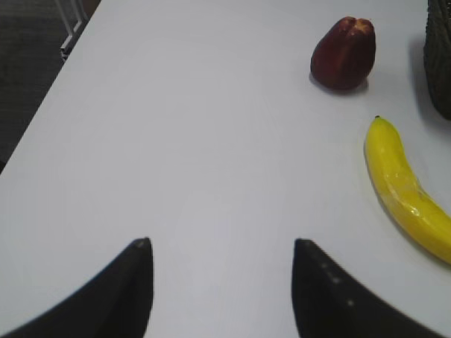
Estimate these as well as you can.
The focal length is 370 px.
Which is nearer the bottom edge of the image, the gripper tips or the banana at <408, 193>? The gripper tips.
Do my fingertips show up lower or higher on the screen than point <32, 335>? Higher.
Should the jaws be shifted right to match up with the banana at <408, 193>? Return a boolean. true
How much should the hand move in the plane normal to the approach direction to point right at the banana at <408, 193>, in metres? 0.168 m right, 0.065 m down.
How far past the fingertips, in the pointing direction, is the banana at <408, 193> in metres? Roughly 0.200 m.
